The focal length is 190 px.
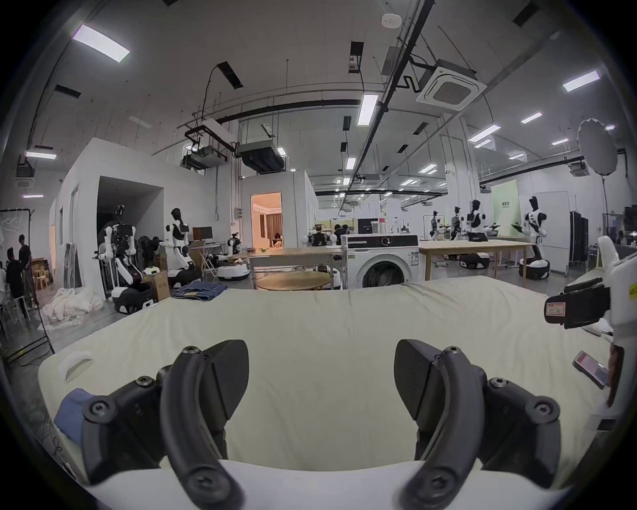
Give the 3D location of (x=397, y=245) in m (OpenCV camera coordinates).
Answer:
(0.602, -0.074, 1.364)

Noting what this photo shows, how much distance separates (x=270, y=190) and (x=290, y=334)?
20.949 ft

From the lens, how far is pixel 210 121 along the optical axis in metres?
2.86

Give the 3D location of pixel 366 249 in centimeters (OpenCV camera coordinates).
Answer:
(35.7, -4.8, 137.5)

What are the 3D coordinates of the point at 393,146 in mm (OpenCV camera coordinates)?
(3773, -5502, 8089)

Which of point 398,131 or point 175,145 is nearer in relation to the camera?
point 175,145

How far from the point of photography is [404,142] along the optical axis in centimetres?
751.8

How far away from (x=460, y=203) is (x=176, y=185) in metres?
8.73

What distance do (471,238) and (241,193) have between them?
6.67 meters

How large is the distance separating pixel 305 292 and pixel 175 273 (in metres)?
3.22

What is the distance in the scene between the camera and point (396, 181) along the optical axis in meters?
7.88

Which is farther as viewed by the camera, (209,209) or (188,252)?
(209,209)

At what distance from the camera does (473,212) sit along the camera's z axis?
326.4 centimetres

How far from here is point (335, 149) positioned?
8.29 metres

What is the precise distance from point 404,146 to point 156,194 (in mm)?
10432

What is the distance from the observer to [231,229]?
562.0 centimetres

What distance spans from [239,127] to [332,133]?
385.1 centimetres

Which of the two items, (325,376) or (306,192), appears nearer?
(325,376)

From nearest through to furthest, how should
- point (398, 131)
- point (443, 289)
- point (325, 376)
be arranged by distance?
point (325, 376) → point (443, 289) → point (398, 131)

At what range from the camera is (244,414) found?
0.776ft

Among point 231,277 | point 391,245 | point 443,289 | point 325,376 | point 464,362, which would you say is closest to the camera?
point 464,362

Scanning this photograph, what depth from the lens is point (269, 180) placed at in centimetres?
616.1

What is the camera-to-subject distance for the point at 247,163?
5.01 meters
